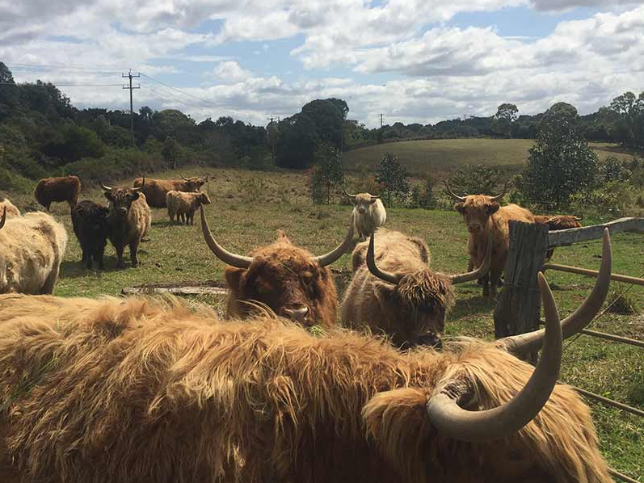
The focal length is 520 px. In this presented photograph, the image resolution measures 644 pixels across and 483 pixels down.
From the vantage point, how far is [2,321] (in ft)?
9.44

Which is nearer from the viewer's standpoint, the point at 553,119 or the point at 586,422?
the point at 586,422

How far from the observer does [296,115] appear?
260 ft

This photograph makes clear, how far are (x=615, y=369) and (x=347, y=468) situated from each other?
6209 mm

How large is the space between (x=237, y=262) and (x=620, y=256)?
13599 millimetres

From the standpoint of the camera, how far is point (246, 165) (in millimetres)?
58412

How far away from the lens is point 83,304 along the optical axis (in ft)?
9.74

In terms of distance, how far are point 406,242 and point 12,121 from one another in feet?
204

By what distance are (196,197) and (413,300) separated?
20982 millimetres

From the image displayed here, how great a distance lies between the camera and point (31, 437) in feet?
7.34

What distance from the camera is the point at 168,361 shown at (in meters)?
2.27

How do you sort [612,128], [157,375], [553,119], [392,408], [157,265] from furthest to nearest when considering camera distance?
[612,128]
[553,119]
[157,265]
[157,375]
[392,408]

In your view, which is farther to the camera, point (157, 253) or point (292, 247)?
point (157, 253)

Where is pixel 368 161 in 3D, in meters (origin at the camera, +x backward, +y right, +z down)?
(-66.23, 5.79, -10.06)

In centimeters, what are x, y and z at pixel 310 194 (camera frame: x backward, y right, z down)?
(-3681, -81, -333)

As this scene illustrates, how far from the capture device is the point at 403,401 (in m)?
1.85

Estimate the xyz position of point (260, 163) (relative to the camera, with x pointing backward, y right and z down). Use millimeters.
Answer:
(-61869, -7298, -9244)

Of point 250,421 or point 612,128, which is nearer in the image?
point 250,421

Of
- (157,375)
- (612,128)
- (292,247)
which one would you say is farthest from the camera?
(612,128)

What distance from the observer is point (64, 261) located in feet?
47.5

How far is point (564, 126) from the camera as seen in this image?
30.6 m

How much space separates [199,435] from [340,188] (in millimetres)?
33604

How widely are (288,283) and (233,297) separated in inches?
27.0
